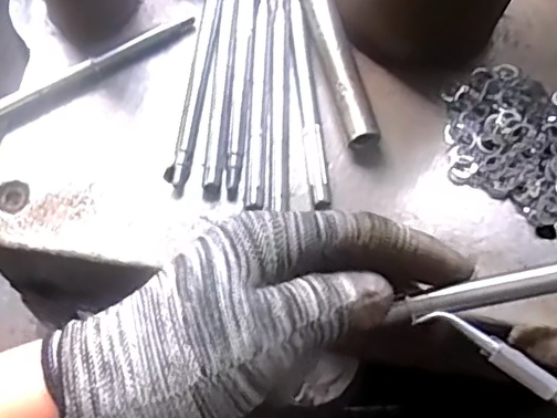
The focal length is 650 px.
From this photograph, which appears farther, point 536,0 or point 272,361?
point 536,0

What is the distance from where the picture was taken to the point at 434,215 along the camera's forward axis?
0.405 metres

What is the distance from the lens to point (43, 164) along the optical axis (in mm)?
395

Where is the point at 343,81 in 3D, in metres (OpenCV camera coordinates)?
(0.039, -0.080, 0.415)

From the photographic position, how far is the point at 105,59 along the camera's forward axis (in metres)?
0.418

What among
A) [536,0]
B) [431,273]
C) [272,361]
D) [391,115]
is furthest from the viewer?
[536,0]

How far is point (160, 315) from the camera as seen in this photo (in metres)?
0.240

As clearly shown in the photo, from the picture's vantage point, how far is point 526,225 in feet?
1.338

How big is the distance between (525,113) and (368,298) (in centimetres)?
22.3

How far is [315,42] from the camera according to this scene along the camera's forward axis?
434mm

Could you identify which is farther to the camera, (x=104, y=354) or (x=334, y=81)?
(x=334, y=81)

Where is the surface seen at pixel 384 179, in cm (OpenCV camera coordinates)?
(6.4, -1.8, 41.3)

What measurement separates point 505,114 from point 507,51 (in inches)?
2.47

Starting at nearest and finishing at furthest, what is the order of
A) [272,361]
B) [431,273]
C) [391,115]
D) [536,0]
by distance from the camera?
1. [272,361]
2. [431,273]
3. [391,115]
4. [536,0]

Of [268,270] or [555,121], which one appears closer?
[268,270]

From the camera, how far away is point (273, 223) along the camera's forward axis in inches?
10.12

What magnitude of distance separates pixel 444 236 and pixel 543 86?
129 millimetres

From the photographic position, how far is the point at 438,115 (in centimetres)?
43.4

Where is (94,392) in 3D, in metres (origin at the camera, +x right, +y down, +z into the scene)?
(-0.068, 0.068, 0.235)

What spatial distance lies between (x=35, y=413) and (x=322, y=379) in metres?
0.540

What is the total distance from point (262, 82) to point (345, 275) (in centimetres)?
19.8

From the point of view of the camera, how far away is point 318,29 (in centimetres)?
43.5

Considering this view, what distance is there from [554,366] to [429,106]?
8.25 inches
